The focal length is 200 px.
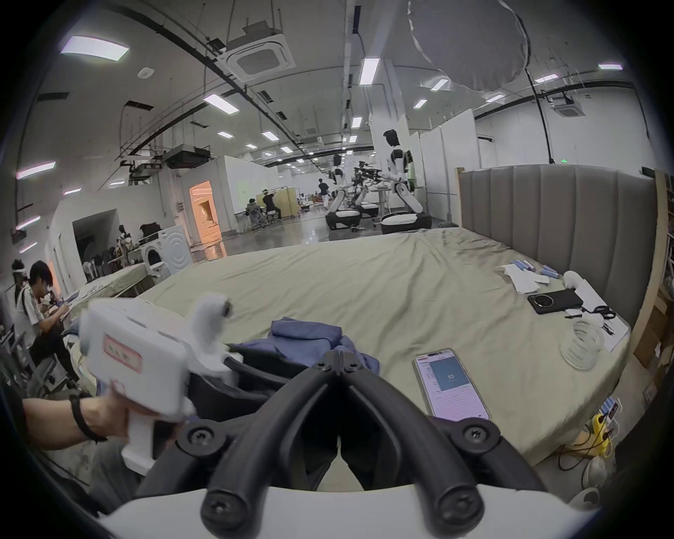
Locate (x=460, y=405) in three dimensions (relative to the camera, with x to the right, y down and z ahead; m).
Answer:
(0.156, 0.172, 0.182)

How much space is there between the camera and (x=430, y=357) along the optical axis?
0.282m

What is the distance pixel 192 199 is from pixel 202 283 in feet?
26.992

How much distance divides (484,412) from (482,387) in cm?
4.7

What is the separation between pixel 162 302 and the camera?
2.105 feet

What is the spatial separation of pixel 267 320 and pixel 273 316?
0.067 feet

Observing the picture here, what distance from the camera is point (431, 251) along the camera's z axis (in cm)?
75.7

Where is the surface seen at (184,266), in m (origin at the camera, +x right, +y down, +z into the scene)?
(-2.330, -0.056, 2.482)

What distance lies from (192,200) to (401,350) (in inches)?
356.08

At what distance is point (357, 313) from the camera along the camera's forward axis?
0.442 m

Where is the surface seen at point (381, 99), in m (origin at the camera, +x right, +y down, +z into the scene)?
(1.375, -5.334, 4.652)

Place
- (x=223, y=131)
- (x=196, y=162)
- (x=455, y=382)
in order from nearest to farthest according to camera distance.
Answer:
(x=455, y=382) < (x=196, y=162) < (x=223, y=131)

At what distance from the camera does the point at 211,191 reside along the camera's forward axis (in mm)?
6372

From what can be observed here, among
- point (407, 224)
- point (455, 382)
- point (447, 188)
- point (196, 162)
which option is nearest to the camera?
point (455, 382)

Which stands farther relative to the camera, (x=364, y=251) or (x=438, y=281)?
(x=364, y=251)

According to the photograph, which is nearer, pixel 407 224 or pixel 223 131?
pixel 407 224

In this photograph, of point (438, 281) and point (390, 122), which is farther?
point (390, 122)

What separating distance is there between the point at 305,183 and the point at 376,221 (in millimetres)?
4801

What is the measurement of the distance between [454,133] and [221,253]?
5.327 m

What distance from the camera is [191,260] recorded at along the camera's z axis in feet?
8.712

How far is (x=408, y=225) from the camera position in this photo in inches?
97.35

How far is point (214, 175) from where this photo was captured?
6154mm

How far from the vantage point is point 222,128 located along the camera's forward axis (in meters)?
6.495
